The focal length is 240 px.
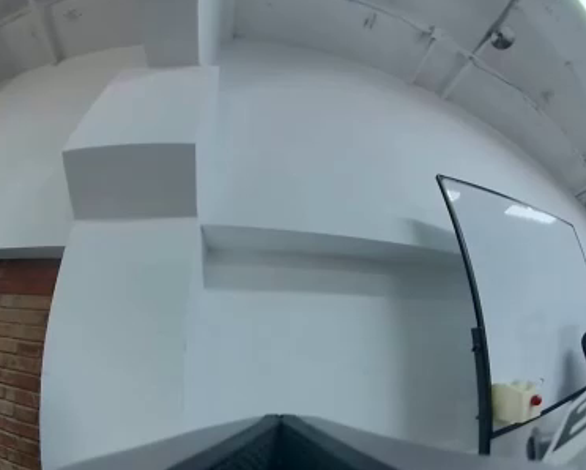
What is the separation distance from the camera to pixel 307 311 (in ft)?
2.567

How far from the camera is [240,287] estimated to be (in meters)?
0.774

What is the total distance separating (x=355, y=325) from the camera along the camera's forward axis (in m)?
0.792

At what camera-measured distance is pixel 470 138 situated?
5.437 feet

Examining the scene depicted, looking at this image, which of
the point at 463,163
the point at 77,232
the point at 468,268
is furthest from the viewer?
the point at 463,163

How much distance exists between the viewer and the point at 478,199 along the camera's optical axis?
2.788 feet

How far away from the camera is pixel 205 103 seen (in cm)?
72.0

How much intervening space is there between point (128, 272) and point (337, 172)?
2.617 ft

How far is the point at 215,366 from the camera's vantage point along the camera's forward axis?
2.038 ft

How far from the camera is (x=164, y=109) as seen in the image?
67.5 centimetres

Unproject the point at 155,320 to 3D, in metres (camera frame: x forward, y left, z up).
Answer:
(0.495, 0.336, -0.194)

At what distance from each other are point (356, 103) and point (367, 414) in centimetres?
152.5

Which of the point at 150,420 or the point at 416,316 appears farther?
the point at 416,316

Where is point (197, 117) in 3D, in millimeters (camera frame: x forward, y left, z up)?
(675, 273, 358)

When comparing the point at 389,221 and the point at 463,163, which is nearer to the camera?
the point at 389,221

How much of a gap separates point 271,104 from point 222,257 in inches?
30.30

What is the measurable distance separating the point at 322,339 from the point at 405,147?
3.503 feet

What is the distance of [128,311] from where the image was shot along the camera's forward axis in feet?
1.616

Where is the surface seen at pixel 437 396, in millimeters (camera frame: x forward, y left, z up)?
(711, -588, -601)

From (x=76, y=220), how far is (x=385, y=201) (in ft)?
3.546

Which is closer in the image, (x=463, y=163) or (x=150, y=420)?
(x=150, y=420)

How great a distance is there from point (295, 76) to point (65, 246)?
1.401 metres

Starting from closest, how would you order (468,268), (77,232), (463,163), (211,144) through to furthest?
(77,232) < (468,268) < (211,144) < (463,163)
